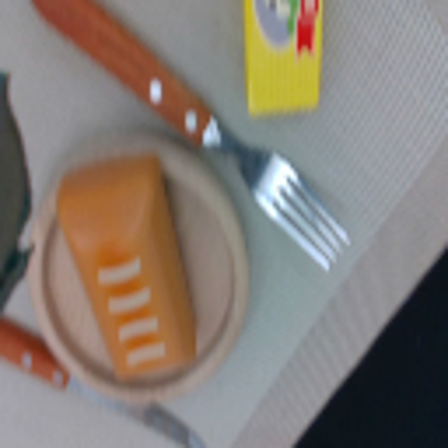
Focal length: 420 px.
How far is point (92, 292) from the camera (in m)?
0.222
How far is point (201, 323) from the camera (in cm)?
26.8
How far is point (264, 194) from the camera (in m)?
0.235
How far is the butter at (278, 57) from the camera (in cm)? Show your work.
Actual span ≈ 3.5 cm
Edge pixels: (246, 57), (320, 57)
Span in pixels = 320 − 246 = 74 px
Depth = focal length × actual span ÷ span in pixels = 420 × 3.5 ÷ 74 = 19.9 cm
